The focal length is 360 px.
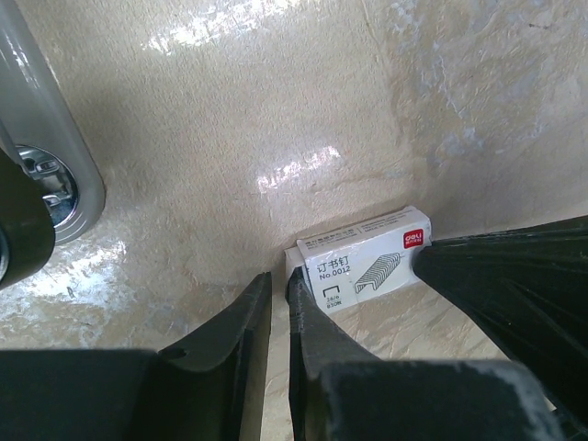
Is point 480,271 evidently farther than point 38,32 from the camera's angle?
Yes

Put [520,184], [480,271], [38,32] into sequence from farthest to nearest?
[520,184]
[480,271]
[38,32]

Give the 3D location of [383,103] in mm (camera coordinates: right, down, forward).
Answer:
(33, -48, 142)

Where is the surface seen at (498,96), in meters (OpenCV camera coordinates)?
(0.087, -0.055, 0.155)

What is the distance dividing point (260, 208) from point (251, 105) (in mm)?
39

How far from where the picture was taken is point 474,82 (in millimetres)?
149

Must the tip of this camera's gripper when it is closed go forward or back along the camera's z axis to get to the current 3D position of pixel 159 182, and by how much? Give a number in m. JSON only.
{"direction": "back", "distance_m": 0.018}

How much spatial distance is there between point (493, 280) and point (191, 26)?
13.5 cm

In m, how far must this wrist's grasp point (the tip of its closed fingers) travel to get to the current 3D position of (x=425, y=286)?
0.08

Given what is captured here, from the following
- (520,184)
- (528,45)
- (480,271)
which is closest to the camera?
(480,271)

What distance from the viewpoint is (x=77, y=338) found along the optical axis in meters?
0.14

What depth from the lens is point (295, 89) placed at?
131mm

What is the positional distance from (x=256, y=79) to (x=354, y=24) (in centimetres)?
4.1

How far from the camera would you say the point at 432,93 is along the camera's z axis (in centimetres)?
14.6

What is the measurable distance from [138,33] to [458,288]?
0.476ft

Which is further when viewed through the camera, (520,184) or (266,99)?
(520,184)

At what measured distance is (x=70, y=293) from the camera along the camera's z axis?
0.14 m

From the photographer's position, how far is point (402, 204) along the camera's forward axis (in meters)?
0.16

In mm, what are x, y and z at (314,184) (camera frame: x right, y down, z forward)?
(6, -16, 146)

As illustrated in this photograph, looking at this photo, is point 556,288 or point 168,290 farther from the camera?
point 168,290

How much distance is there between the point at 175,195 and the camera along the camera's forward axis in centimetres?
13.3

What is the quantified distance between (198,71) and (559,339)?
148 millimetres

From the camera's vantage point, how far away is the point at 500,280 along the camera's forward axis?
12.5 centimetres

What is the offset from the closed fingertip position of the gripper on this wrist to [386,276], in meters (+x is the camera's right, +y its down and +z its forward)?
(0.045, -0.002, 0.003)

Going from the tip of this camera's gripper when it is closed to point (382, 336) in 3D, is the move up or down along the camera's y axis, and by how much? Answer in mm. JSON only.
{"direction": "down", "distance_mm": 35}

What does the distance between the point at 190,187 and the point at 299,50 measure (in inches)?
2.51

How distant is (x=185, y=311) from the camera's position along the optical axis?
0.15 m
